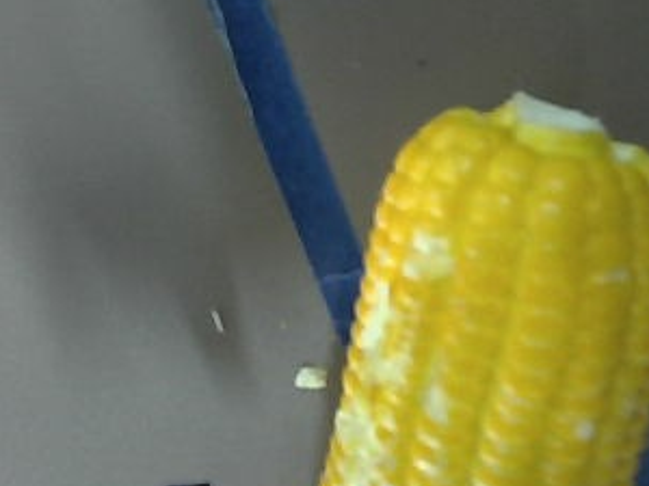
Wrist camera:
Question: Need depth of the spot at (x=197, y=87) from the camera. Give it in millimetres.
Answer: 185 mm

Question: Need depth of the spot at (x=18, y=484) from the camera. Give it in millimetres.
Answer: 209 mm

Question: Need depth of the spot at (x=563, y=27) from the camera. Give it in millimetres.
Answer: 178 mm

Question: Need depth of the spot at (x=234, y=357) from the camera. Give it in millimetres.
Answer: 199 mm

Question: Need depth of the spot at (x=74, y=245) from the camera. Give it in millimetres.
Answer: 195 mm

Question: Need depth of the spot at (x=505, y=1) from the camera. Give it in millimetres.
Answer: 177 mm

